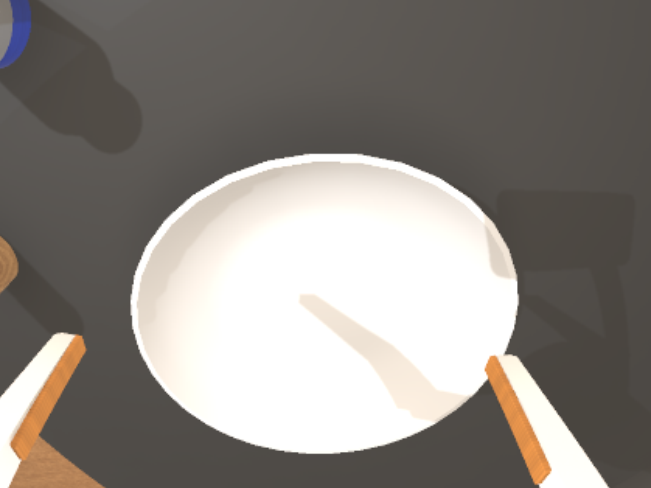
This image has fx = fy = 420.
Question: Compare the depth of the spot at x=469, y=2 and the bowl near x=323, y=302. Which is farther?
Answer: bowl near x=323, y=302

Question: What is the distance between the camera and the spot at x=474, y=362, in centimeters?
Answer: 21.0

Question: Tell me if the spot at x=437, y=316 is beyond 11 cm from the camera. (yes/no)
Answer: Yes

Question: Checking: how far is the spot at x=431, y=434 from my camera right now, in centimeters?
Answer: 28.9

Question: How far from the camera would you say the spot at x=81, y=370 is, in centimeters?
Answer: 24.9

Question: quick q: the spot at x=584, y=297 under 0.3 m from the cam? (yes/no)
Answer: Yes

